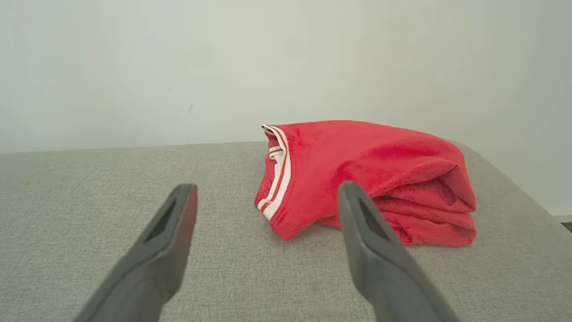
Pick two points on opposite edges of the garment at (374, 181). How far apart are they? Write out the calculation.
Actual size ≈ 19.2 cm
Edges: (263, 178), (470, 185)
Size in pixels = √((470 - 263)² + (185 - 178)²) = 207 px
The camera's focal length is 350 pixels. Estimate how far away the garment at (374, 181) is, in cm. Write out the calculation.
Distance = focal length × actual size / size in pixels = 350 × 19.2 / 207 = 32.5 cm
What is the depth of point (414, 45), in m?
0.59
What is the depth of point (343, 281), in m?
0.27
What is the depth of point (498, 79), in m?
0.62
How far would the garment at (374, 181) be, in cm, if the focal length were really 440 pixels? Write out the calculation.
Distance = focal length × actual size / size in pixels = 440 × 19.2 / 207 = 40.8 cm
